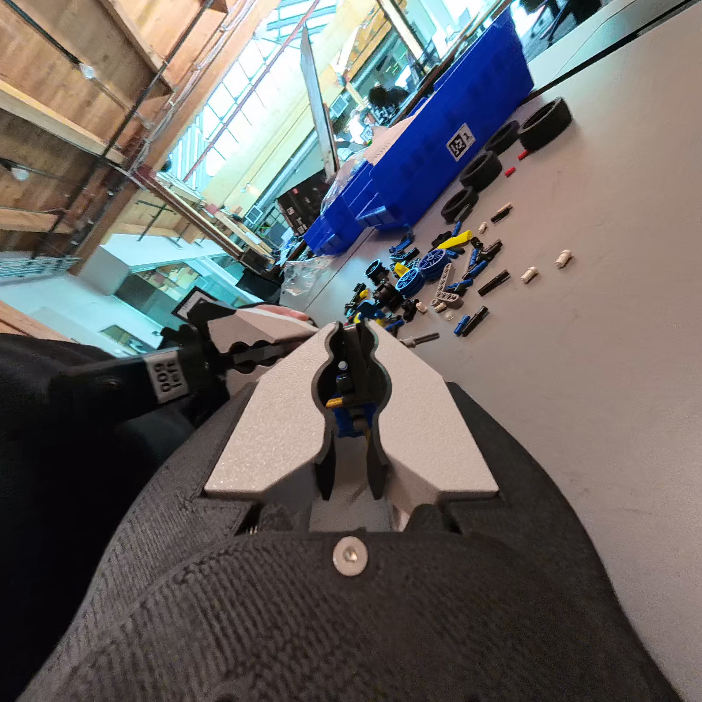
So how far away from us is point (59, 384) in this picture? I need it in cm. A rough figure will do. 18 cm
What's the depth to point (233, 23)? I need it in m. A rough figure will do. 3.79 m
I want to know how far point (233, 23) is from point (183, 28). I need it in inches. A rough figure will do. 25 in
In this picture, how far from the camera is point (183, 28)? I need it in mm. 3730 mm
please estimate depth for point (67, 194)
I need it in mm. 3890 mm
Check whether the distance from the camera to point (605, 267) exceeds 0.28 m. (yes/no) no
